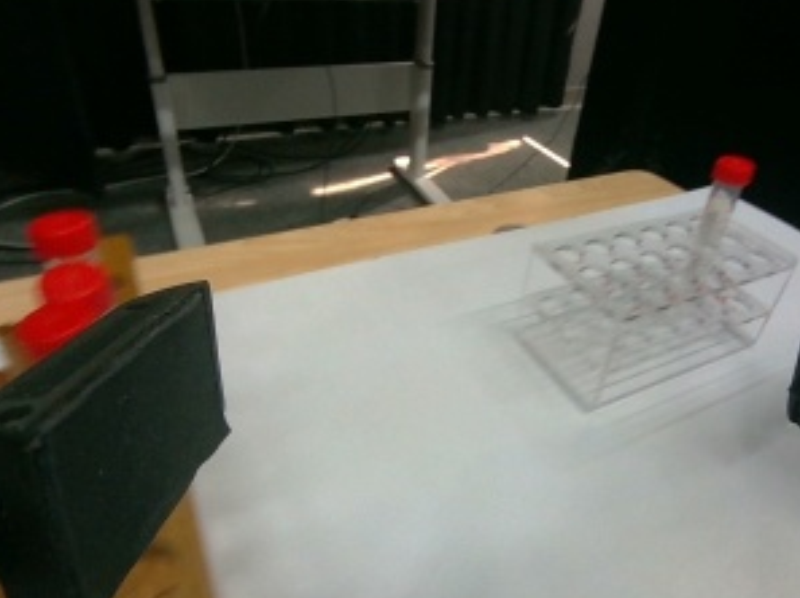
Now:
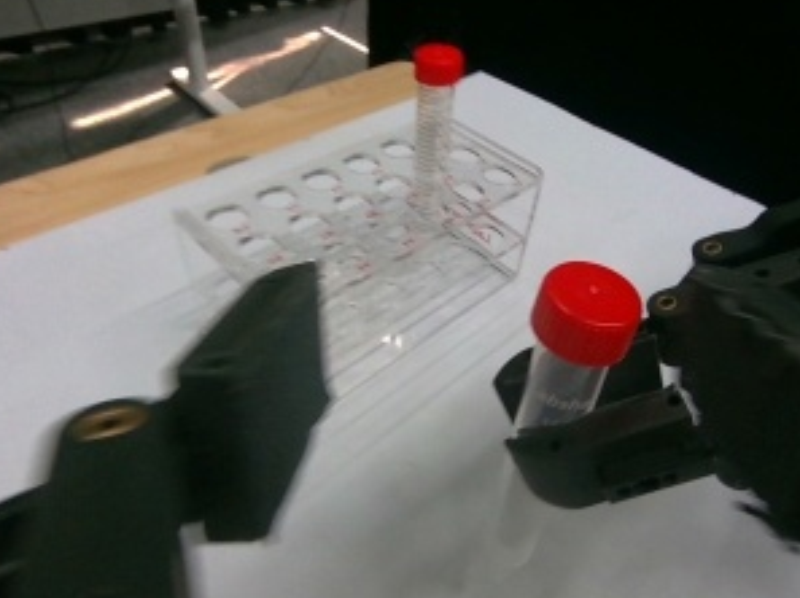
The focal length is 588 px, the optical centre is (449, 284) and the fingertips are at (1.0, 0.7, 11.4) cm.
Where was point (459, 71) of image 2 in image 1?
[747, 177]
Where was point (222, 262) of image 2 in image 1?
[569, 280]
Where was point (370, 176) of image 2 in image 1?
[662, 243]
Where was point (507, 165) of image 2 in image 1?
[765, 251]
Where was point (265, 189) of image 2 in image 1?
[590, 240]
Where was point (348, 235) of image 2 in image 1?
[654, 278]
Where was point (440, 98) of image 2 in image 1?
[728, 194]
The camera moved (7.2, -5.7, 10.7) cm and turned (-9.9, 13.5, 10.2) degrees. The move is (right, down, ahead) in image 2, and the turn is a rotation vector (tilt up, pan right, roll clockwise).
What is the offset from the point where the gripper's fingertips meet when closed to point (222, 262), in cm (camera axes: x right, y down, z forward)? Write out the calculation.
Same point in image 1: (569, 280)
Lens distortion: small
Without the rotation = (569, 280) rotated by (9.9, -13.5, -10.2) degrees = (418, 169)
Shift in x = 418 − 222 = 196 px
Pixels from centre = 418 − 449 = -31 px
Depth = (focal length × move right − pixels from centre × move ahead) / shift = (588 × 7.2 − (-31) × 10.7) / 196 = (4233.6 − (-331.7)) / 196 = 4565.3 / 196 = 23.3 cm
Right of the camera = (x − centre x) × depth / focal length = (222 − 449) × 23.3 / 588 = -9.0 cm
Down from the camera = (y − centre y) × depth / focal length = (262 − 284) × 23.3 / 588 = -0.9 cm
From the fingertips = (right, down, depth) − fingertips = (-9.0, -0.9, 23.3) − (1.0, 0.7, 11.4) = (-10.0, -1.6, 11.9) cm
Between the fingers? no
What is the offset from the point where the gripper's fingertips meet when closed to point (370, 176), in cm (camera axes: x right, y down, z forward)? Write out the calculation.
Same point in image 1: (662, 243)
Lens distortion: small
Without the rotation = (662, 243) rotated by (9.9, -13.5, -10.2) degrees = (500, 119)
Shift in x = 500 − 370 = 130 px
Pixels from centre = 500 − 449 = 51 px
Depth = (focal length × move right − pixels from centre × move ahead) / shift = (588 × 7.2 − 51 × 10.7) / 130 = (4233.6 − 545.7) / 130 = 3687.9 / 130 = 28.4 cm
Right of the camera = (x − centre x) × depth / focal length = (370 − 449) × 28.4 / 588 = -3.8 cm
Down from the camera = (y − centre y) × depth / focal length = (176 − 284) × 28.4 / 588 = -5.2 cm
From the fingertips = (right, down, depth) − fingertips = (-3.8, -5.2, 28.4) − (1.0, 0.7, 11.4) = (-4.8, -5.9, 17.0) cm
Between the fingers? no
